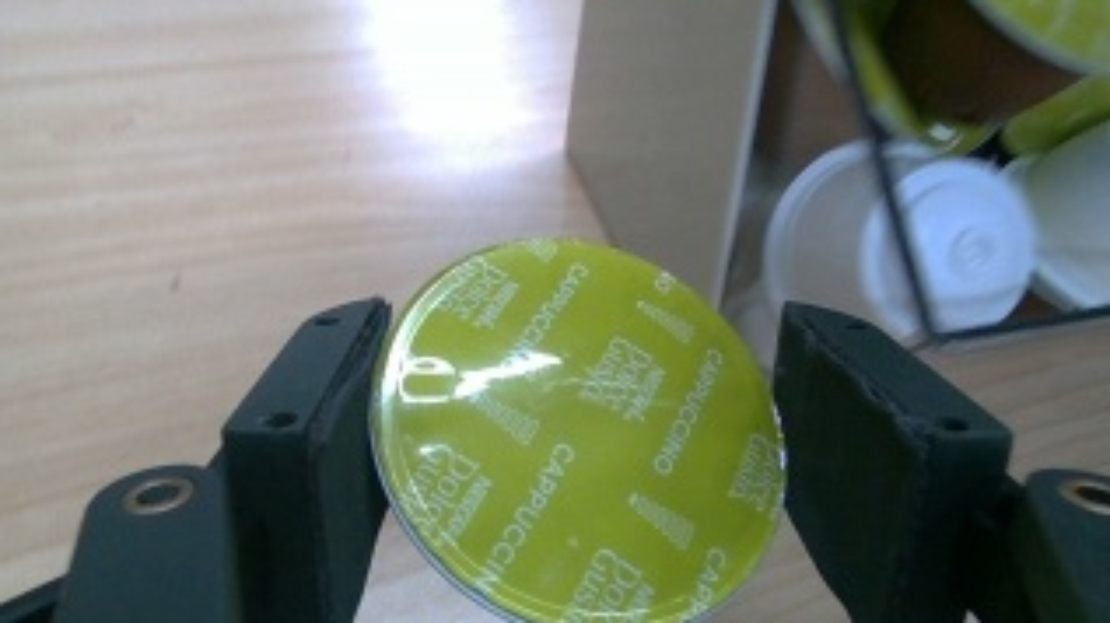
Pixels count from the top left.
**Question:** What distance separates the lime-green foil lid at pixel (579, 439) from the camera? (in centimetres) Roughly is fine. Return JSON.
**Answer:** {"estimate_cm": 9}

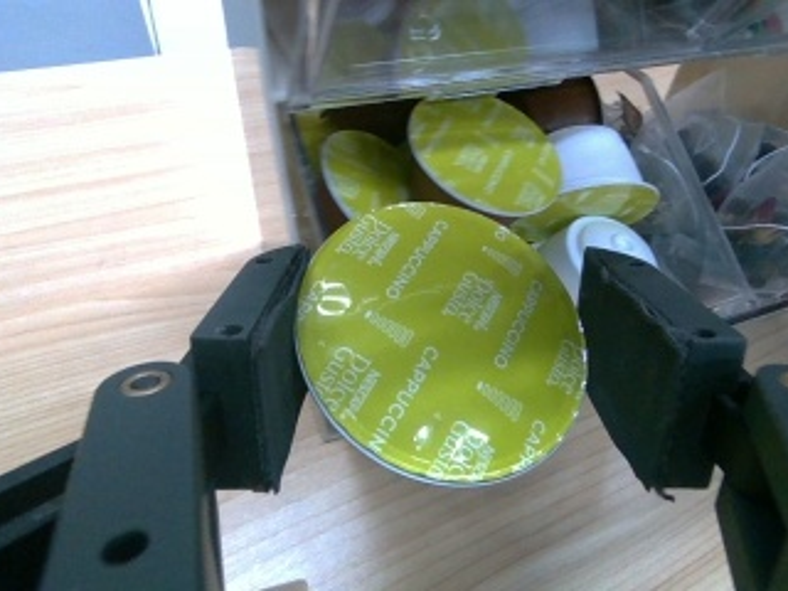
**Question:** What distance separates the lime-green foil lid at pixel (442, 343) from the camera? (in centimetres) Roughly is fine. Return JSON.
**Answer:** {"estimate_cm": 9}

